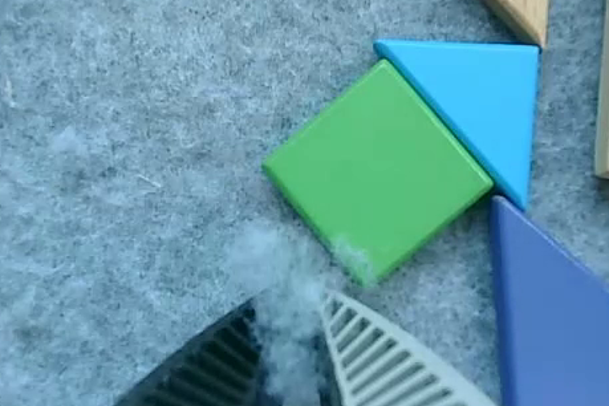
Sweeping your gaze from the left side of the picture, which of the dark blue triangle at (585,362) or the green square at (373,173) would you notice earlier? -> the green square
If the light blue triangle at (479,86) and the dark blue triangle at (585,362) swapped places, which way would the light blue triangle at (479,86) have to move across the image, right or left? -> right
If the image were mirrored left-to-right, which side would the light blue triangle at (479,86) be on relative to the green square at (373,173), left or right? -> left
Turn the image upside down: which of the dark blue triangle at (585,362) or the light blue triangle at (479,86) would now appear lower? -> the light blue triangle
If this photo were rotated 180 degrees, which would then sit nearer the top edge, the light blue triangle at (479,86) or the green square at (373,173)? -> the green square
